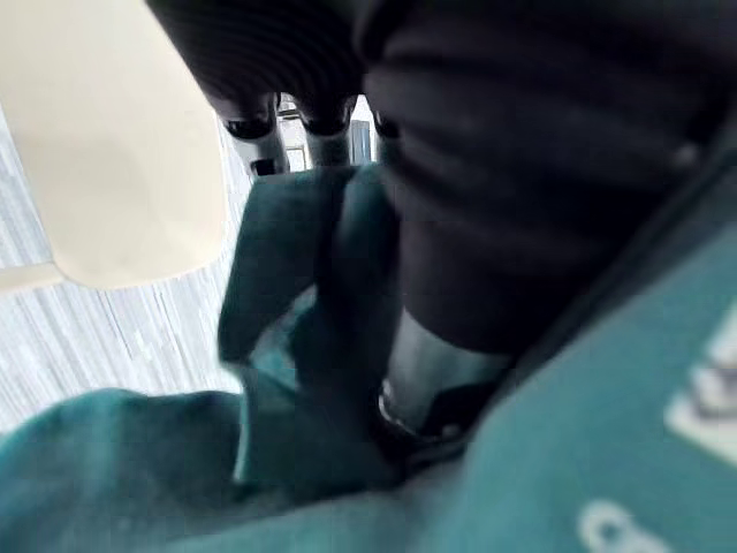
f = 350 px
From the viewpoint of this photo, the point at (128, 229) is 38 centimeters away.
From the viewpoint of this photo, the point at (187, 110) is 38 centimeters away.
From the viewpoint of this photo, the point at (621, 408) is 5 centimeters away.
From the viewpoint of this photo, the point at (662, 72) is 4 centimeters away.
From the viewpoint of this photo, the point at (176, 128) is 38 centimeters away.
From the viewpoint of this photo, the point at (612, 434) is 5 centimeters away.
